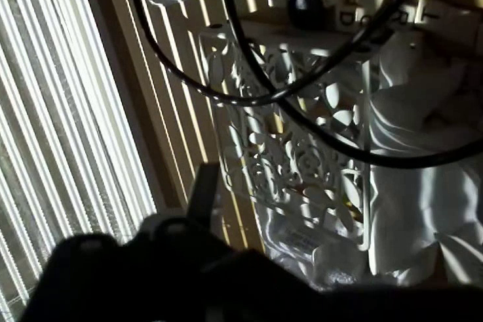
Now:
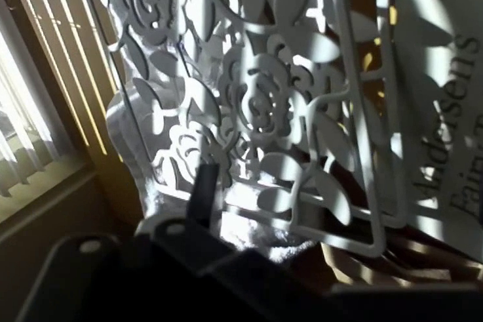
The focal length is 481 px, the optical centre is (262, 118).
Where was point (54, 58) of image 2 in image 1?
hidden
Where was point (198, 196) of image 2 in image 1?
on the gripper
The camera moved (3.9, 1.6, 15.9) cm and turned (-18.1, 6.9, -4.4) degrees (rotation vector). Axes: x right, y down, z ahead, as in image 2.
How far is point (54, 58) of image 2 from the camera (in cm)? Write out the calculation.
Same point in image 1: hidden, so can't triangulate
Estimated depth ~ 43.9 cm
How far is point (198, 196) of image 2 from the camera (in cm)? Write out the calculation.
Same point in image 1: it moves with the camera, so can't triangulate
Estimated depth ~ 13.1 cm
